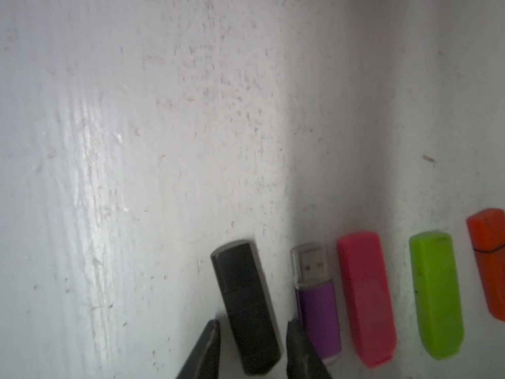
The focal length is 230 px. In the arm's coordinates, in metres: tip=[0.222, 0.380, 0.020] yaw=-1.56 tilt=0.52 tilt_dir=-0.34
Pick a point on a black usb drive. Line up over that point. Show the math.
Black usb drive: at (245, 307)
Where the gripper would land: (254, 332)
Offset right in the picture: about -0.004 m
Offset up in the picture: about 0.011 m
Picture right, in the arm's axes = (cos(yaw), sin(yaw)) = (cos(-1.56), sin(-1.56)) = (0.011, -1.000)
Picture up, in the arm's axes = (-sin(yaw), cos(yaw)) = (1.000, 0.011)
Move = offset right * picture right + offset up * picture up = -0.004 * (0.011, -1.000) + 0.011 * (1.000, 0.011) = (0.011, 0.004) m
New position = tip + move = (0.222, 0.380) + (0.011, 0.004) = (0.233, 0.384) m
Length of the move = sqrt(0.011^2 + 0.004^2) = 0.012 m
Lined up to begin with (within 0.02 m)? 0.012 < 0.02, so yes
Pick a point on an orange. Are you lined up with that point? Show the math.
Orange: at (496, 263)
Where the gripper would land: (254, 332)
Offset right in the picture: about 0.126 m
Offset up in the picture: about 0.024 m
Picture right, in the arm's axes = (cos(yaw), sin(yaw)) = (cos(-1.56), sin(-1.56)) = (0.011, -1.000)
Picture up, in the arm's axes = (-sin(yaw), cos(yaw)) = (1.000, 0.011)
Move = offset right * picture right + offset up * picture up = 0.126 * (0.011, -1.000) + 0.024 * (1.000, 0.011) = (0.025, -0.126) m
New position = tip + move = (0.222, 0.380) + (0.025, -0.126) = (0.247, 0.254) m
Length of the move = sqrt(0.025^2 + (-0.126)^2) = 0.128 m
Lined up (within 0.02 m)? 0.128 >= 0.02, so no
